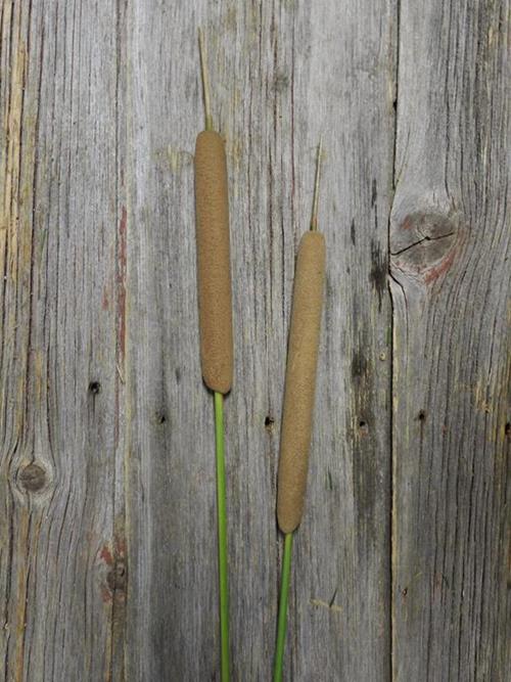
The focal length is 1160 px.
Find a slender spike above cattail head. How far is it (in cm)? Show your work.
Location: (204, 80)
Endpoints: (200, 29), (210, 129)
Size in pixels = √((210 - 200)² + (129 - 29)²) = 100 px
Physical size ≈ 6.0 cm
Depth = focal length × physical size / size in pixels = 1160 × 6.0 / 100 = 69.6 cm
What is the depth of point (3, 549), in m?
0.70
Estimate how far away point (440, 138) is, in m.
0.71
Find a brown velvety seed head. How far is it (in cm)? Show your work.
Location: (299, 379)
Endpoints: (287, 531), (314, 232)
Size in pixels = √((314 - 287)² + (531 - 232)²) = 300 px
Physical size ≈ 17.9 cm
Depth = focal length × physical size / size in pixels = 1160 × 17.9 / 300 = 69.2 cm
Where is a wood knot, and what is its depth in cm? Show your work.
Location: (425, 244)
Endpoints: (402, 271), (454, 212)
Size in pixels = √((454 - 402)² + (271 - 212)²) = 79 px
Physical size ≈ 4.8 cm
Depth = focal length × physical size / size in pixels = 1160 × 4.8 / 79 = 70.5 cm
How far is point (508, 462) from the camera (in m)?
0.72
